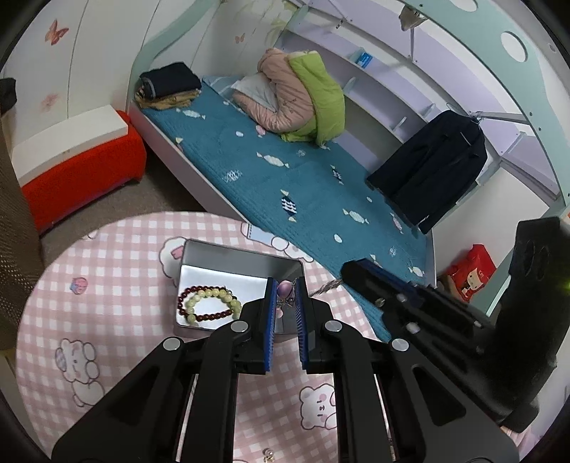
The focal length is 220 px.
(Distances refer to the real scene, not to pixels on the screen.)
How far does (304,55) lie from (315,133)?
0.509 metres

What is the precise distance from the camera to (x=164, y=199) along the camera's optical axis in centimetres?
106.6

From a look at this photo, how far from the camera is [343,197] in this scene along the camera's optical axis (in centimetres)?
112.9

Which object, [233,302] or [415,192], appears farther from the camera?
[415,192]

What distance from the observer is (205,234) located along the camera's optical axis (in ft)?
0.981

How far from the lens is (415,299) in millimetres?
119

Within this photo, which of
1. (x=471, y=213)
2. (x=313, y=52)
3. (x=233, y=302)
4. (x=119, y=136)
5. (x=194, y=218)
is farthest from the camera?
(x=471, y=213)

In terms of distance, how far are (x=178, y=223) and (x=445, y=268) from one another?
6.770 feet

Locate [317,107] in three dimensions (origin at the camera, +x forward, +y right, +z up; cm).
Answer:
(108.2, 17.8, 68.1)

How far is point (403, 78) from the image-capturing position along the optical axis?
1.097 meters

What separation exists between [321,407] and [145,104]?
4.146ft

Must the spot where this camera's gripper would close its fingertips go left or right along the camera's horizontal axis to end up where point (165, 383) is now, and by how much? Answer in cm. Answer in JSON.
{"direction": "left", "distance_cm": 3.5}

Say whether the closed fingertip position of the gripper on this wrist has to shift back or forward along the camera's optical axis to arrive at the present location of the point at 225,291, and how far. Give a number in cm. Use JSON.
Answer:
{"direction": "forward", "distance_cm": 12.1}

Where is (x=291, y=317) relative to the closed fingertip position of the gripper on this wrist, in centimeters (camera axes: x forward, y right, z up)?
(12.9, 0.8, -7.6)

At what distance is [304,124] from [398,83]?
0.817 meters

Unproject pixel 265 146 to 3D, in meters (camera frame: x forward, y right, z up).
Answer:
(1.063, -0.100, 0.424)

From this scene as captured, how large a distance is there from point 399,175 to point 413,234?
1.386 ft

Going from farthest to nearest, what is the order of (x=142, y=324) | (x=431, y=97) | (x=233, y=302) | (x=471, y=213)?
(x=471, y=213)
(x=431, y=97)
(x=233, y=302)
(x=142, y=324)

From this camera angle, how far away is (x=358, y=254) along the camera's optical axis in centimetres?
91.0

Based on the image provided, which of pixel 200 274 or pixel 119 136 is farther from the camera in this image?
pixel 119 136

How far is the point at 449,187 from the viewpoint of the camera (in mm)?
1057

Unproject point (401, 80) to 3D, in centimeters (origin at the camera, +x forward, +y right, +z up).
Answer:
(111.2, 81.5, 104.3)

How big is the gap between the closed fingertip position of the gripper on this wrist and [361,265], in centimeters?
5.4

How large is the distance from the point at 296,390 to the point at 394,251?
102.8 cm

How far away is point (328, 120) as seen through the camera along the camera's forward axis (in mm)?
1168

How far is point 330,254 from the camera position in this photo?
825 mm

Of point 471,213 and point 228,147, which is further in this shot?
point 471,213
